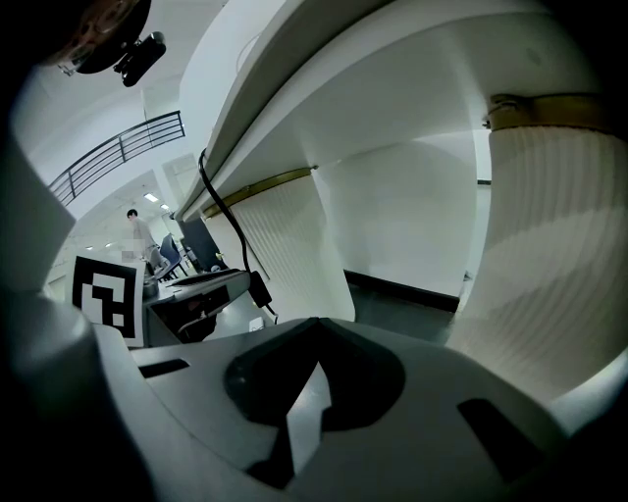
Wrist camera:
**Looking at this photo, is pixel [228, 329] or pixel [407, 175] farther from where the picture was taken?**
pixel [228, 329]

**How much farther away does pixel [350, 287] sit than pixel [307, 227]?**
approximately 0.509 metres

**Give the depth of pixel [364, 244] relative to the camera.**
approximately 0.759 metres

